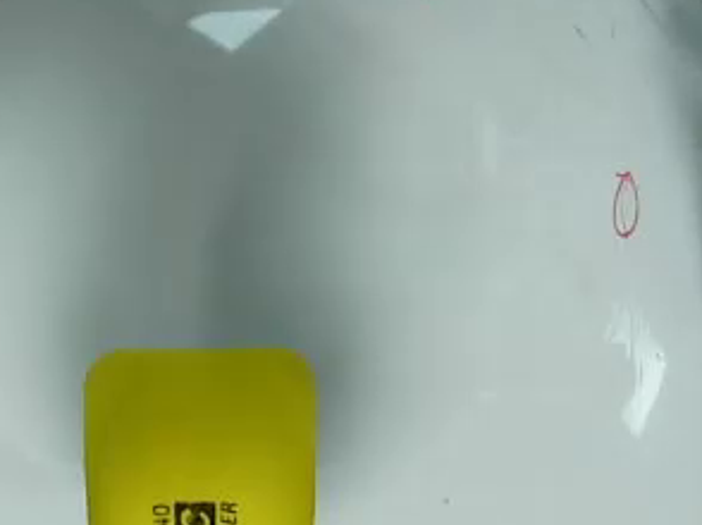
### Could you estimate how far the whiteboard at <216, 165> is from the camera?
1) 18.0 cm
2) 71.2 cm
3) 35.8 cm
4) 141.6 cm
1

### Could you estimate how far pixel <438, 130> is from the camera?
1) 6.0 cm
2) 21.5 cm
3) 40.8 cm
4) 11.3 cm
2

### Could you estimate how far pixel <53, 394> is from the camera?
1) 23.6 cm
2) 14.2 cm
2

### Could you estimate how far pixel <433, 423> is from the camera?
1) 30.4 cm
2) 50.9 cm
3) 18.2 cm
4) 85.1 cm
3

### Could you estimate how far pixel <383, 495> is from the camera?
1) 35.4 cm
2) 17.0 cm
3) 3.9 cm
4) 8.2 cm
2

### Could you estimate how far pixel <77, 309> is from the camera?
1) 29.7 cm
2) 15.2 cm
2

